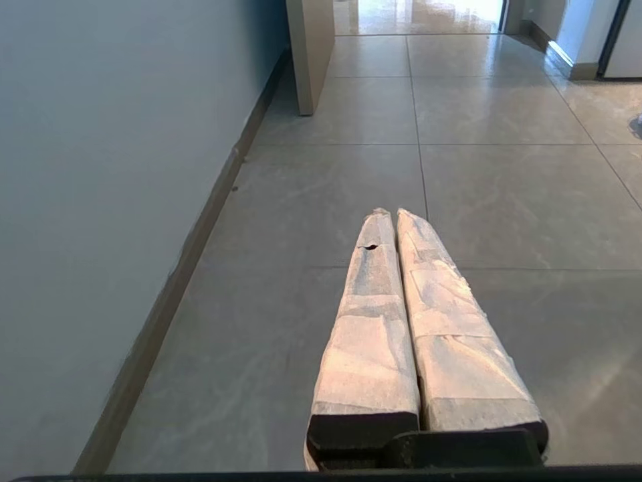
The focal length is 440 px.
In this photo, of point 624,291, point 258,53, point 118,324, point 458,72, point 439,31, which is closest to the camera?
point 118,324

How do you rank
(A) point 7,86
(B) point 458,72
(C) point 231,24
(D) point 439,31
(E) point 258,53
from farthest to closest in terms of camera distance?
(D) point 439,31 → (B) point 458,72 → (E) point 258,53 → (C) point 231,24 → (A) point 7,86

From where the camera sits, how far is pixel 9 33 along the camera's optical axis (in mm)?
567

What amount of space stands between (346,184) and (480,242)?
1.497 feet

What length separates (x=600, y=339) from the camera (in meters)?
0.864

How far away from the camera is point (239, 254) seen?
45.52 inches

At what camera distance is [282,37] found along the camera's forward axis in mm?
2137

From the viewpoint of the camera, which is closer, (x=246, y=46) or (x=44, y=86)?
(x=44, y=86)

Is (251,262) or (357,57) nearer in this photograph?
(251,262)

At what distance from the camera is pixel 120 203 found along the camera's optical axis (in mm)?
804

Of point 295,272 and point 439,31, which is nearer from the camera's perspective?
point 295,272

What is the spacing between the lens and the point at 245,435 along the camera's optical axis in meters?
0.785

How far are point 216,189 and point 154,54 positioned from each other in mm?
418

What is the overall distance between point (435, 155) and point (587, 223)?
52.3 centimetres

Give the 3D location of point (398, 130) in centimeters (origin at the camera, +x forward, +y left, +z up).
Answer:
(160.1, -28.8, 40.9)

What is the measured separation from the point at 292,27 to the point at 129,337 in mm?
1155

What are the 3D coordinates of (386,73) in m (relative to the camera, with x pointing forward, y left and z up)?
(2.009, -0.308, 0.772)

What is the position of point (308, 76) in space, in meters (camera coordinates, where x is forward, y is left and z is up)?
(1.618, 0.042, 0.603)

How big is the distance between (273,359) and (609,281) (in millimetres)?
795

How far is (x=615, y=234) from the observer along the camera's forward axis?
109.0cm

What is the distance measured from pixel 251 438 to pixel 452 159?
105.6 cm

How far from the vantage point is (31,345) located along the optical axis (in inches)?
23.52

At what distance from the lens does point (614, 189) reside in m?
1.232
